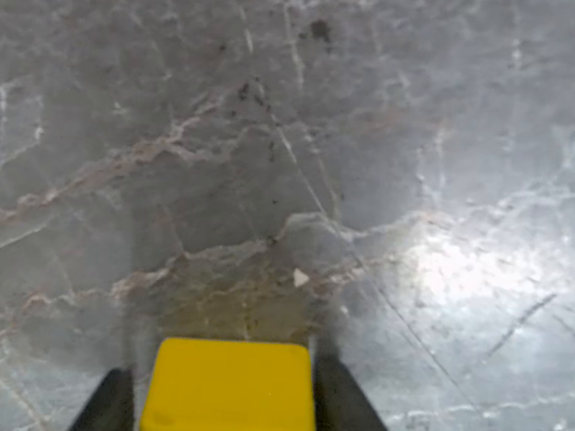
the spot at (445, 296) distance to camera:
0.094 m.
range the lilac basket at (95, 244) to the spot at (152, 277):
Not in frame.
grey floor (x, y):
(355, 12)
